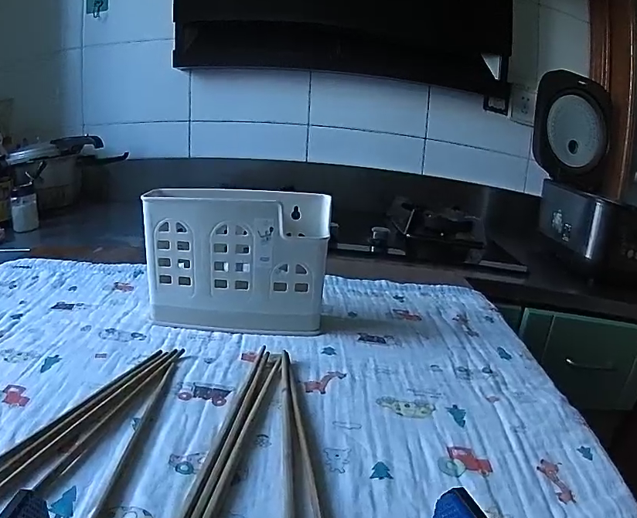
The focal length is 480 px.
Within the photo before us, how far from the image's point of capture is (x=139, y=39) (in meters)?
1.217

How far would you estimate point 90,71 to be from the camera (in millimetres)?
1234

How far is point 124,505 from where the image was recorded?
247mm

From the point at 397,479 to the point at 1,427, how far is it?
1.012ft

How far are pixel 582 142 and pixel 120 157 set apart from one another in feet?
4.184

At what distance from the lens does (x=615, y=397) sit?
0.919 meters

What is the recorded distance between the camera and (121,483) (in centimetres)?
26.5

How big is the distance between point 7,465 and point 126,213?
37.37 inches

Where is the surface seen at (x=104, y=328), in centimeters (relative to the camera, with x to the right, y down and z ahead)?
(-23.7, 7.2, 48.9)

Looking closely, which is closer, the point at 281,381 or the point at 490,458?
the point at 490,458

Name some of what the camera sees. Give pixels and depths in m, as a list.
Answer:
- lone stick (118, 470): 0.268 m

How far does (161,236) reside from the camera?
0.481m

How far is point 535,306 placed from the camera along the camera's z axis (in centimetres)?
88.3

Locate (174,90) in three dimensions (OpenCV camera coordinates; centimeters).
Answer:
(-38.7, -49.8, 126.9)

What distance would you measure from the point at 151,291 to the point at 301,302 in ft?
0.546

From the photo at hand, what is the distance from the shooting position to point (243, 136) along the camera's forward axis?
1.316 metres

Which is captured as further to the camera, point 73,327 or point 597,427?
point 597,427
